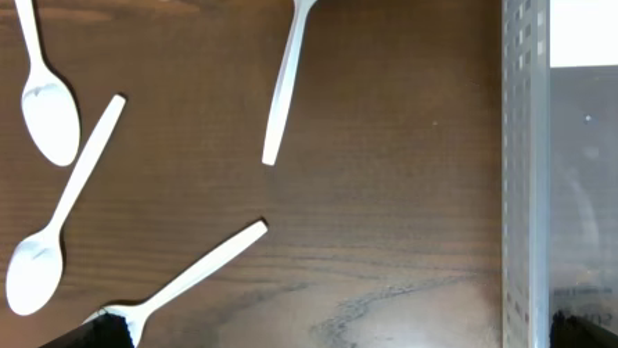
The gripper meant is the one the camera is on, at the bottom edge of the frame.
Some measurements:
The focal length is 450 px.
Q1. Along the direction of approach, how far does the white plastic spoon @ column 146, row 307 lie ahead of the tips? (Unit: cm) Tell me briefly.
A1. Approx. 16.4 centimetres.

Q2. How far do the fingertips need to slide left or right to match up with the white plastic spoon @ column 146, row 307? (Unit: cm) Reply in plain English.
A2. 12.8 centimetres left to line up with the white plastic spoon @ column 146, row 307.

Q3. In a straight line, how far is the white handle @ column 90, row 153 from the fingertips? (Unit: cm) Tell me briefly.
A3. It measures 26.9 centimetres.

